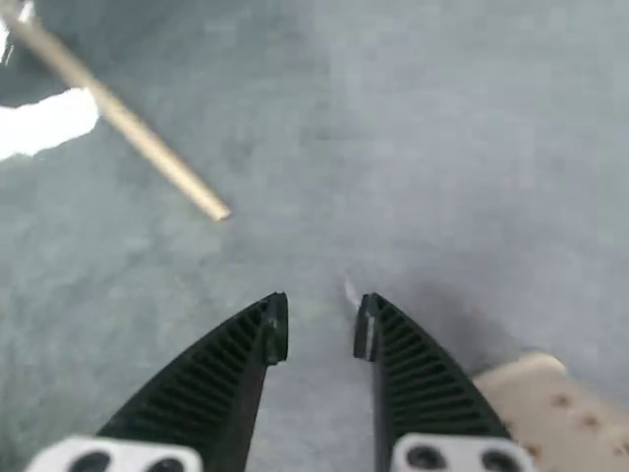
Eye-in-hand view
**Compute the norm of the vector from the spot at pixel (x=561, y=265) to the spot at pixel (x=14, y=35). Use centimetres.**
Approximately 24.9 centimeters

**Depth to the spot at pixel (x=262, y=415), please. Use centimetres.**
Approximately 19.8 centimeters

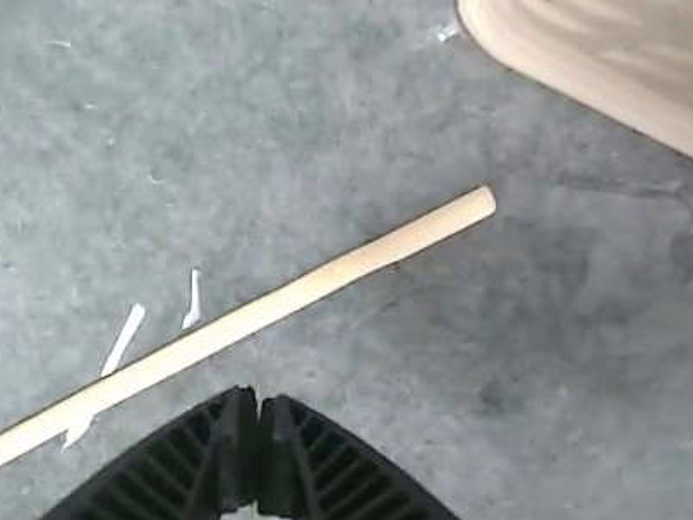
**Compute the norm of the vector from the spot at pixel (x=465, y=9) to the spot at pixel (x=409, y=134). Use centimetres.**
Approximately 2.6 centimeters

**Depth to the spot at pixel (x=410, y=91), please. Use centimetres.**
Approximately 15.5 centimeters

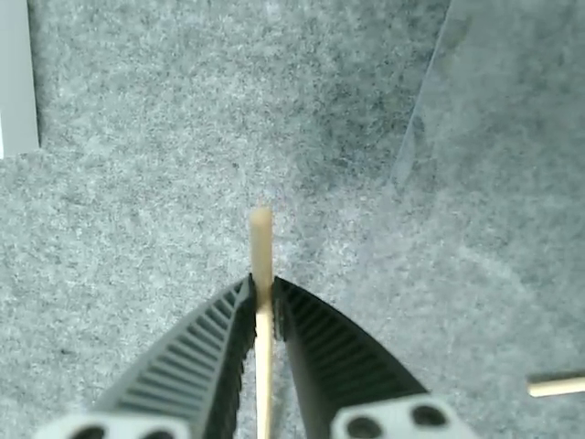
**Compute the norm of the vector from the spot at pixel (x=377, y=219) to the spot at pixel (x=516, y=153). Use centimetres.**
Approximately 5.8 centimeters

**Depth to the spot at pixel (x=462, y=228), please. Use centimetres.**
Approximately 17.1 centimeters

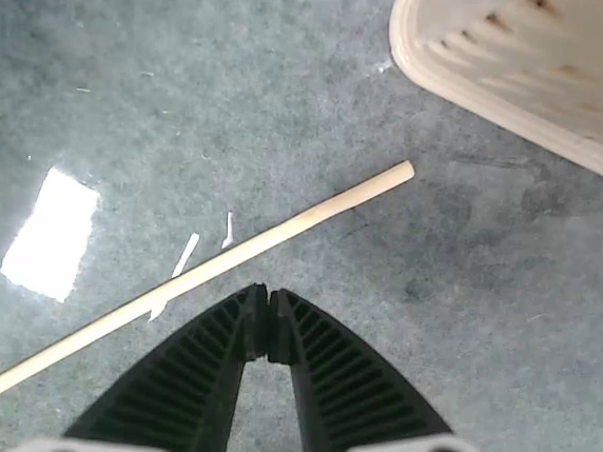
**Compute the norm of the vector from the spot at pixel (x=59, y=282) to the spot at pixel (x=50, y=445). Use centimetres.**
Approximately 10.4 centimeters

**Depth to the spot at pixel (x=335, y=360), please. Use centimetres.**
Approximately 10.3 centimeters

